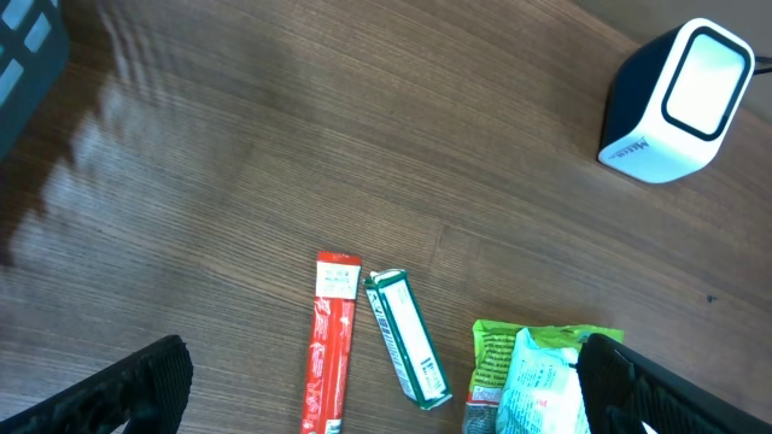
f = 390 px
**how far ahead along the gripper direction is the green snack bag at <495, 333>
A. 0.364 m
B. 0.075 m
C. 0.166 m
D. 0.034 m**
C

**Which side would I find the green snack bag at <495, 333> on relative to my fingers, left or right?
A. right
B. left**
A

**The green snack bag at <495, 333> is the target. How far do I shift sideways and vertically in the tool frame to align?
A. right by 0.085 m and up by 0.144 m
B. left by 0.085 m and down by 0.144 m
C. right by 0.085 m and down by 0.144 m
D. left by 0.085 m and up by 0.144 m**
C

